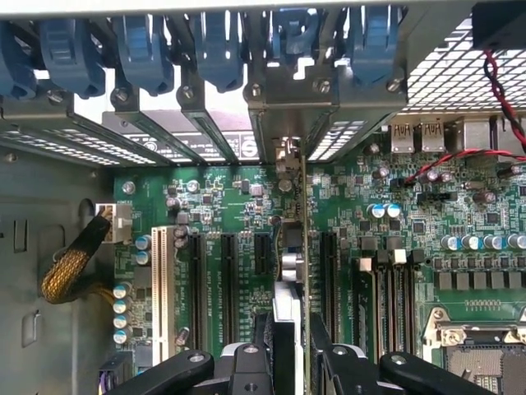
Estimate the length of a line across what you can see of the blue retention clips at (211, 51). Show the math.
True size ≈ 1.2 cm
Endpoints: (195, 54), (240, 48)
Apparent size = √((240 - 195)² + (54 - 48)²) = 45 px
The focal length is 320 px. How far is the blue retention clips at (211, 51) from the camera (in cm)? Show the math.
Depth = focal length × true size / apparent size = 320 × 1.2 / 45 = 8.5 cm
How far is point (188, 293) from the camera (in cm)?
20.4
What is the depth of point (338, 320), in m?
0.201
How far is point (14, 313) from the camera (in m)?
0.137
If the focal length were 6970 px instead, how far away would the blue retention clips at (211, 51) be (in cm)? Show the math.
Depth = focal length × true size / apparent size = 6970 × 1.2 / 45 = 185.9 cm
